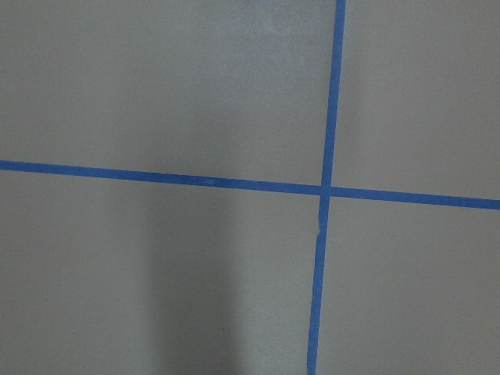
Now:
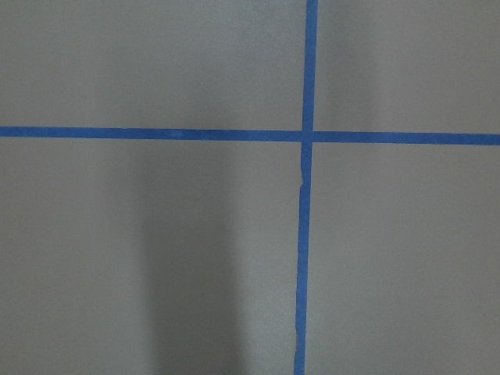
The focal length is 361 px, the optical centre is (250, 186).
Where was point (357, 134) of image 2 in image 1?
[369, 192]
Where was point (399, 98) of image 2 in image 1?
[407, 163]
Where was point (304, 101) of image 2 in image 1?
[324, 160]
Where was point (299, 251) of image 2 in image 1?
[313, 293]
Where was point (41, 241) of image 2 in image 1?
[77, 271]
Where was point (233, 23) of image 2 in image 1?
[266, 89]
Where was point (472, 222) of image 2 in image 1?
[468, 275]
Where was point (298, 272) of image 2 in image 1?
[311, 312]
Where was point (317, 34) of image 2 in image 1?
[338, 104]
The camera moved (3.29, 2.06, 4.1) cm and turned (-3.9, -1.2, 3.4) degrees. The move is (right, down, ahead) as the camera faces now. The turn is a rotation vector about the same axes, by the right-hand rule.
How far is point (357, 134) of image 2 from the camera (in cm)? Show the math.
Same point in image 1: (369, 192)
Lens distortion: small
Corrected for the turn = (369, 192) rotated by (3.9, 1.2, -3.4) degrees = (377, 160)
Disparity in y = 160 − 134 = 26 px
Pixels from centre = 160 − 186 = -26 px
Depth = (focal length × move down − pixels from centre × move ahead) ÷ disparity = (361 × 2.06 − (-26) × 4.1) ÷ 26 = (743.66 − (-106.6)) ÷ 26 = 850.26 ÷ 26 = 32.7 cm
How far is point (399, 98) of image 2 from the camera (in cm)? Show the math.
Same point in image 1: (407, 163)
Lens distortion: small
Corrected for the turn = (407, 163) rotated by (3.9, 1.2, -3.4) degrees = (415, 128)
Disparity in y = 128 − 98 = 30 px
Pixels from centre = 128 − 186 = -58 px
Depth = (focal length × move down − pixels from centre × move ahead) ÷ disparity = (361 × 2.06 − (-58) × 4.1) ÷ 30 = (743.66 − (-237.8)) ÷ 30 = 981.46 ÷ 30 = 32.7 cm
